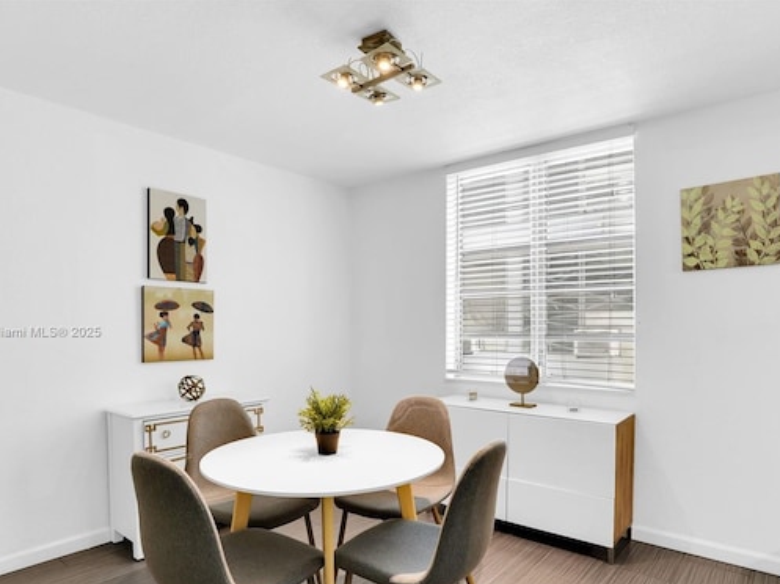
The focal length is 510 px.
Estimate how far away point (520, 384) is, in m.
3.438
